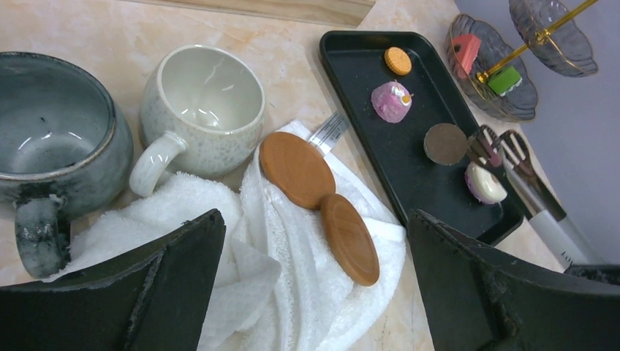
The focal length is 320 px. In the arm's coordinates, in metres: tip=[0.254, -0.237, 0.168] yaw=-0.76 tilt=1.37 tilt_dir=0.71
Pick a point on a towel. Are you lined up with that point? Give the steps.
Towel: at (289, 305)
Going straight down, the gripper lands at: (265, 250)
Offset right in the picture ≈ 0.016 m
Offset up in the picture ≈ -0.033 m
Picture right, in the arm's axes = (cos(yaw), sin(yaw)) = (cos(-0.76), sin(-0.76)) = (0.725, -0.689)
Picture up, in the arm's axes = (-sin(yaw), cos(yaw)) = (0.689, 0.725)
Move = offset right · picture right + offset up · picture up = 0.016 · (0.725, -0.689) + (-0.033) · (0.689, 0.725) = (-0.011, -0.035) m
Goal = tip + move = (0.254, -0.237) + (-0.011, -0.035) = (0.243, -0.272) m
Length of the move = √((-0.011)² + (-0.035)²) = 0.037 m
Lined up (within 0.02 m)? 0.037 ≥ 0.02, so no
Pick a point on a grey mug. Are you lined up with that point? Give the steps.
Grey mug: at (65, 133)
Going straight down, the gripper lands at: (265, 250)
Offset right in the picture ≈ -0.147 m
Offset up in the picture ≈ 0.089 m
Picture right, in the arm's axes = (cos(yaw), sin(yaw)) = (cos(-0.76), sin(-0.76)) = (0.725, -0.689)
Picture up, in the arm's axes = (-sin(yaw), cos(yaw)) = (0.689, 0.725)
Move = offset right · picture right + offset up · picture up = -0.147 · (0.725, -0.689) + 0.089 · (0.689, 0.725) = (-0.045, 0.166) m
Goal = tip + move = (0.254, -0.237) + (-0.045, 0.166) = (0.209, -0.071) m
Length of the move = √((-0.045)² + 0.166²) = 0.172 m
Lined up (within 0.02 m)? 0.172 ≥ 0.02, so no
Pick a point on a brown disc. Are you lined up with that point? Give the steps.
Brown disc: at (347, 235)
Going straight down, the gripper lands at: (265, 250)
Offset right in the picture ≈ 0.086 m
Offset up in the picture ≈ 0.030 m
Picture right, in the arm's axes = (cos(yaw), sin(yaw)) = (cos(-0.76), sin(-0.76)) = (0.725, -0.689)
Picture up, in the arm's axes = (-sin(yaw), cos(yaw)) = (0.689, 0.725)
Move = offset right · picture right + offset up · picture up = 0.086 · (0.725, -0.689) + 0.030 · (0.689, 0.725) = (0.083, -0.038) m
Goal = tip + move = (0.254, -0.237) + (0.083, -0.038) = (0.337, -0.275) m
Length of the move = √(0.083² + (-0.038)²) = 0.091 m
Lined up (within 0.02 m)? 0.091 ≥ 0.02, so no
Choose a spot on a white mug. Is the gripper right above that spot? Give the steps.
White mug: at (203, 100)
Going straight down, the gripper lands at: (265, 250)
Offset right in the picture ≈ -0.054 m
Offset up in the picture ≈ 0.144 m
Picture right, in the arm's axes = (cos(yaw), sin(yaw)) = (cos(-0.76), sin(-0.76)) = (0.725, -0.689)
Picture up, in the arm's axes = (-sin(yaw), cos(yaw)) = (0.689, 0.725)
Move = offset right · picture right + offset up · picture up = -0.054 · (0.725, -0.689) + 0.144 · (0.689, 0.725) = (0.060, 0.142) m
Goal = tip + move = (0.254, -0.237) + (0.060, 0.142) = (0.314, -0.095) m
Length of the move = √(0.060² + 0.142²) = 0.154 m
Lined up (within 0.02 m)? 0.154 ≥ 0.02, so no
